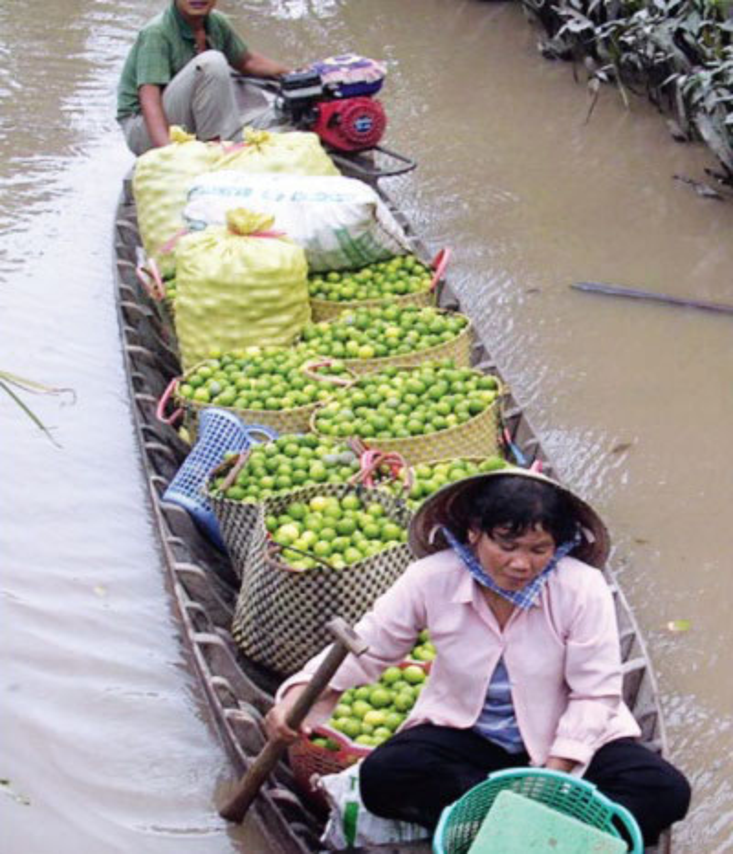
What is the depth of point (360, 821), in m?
3.100
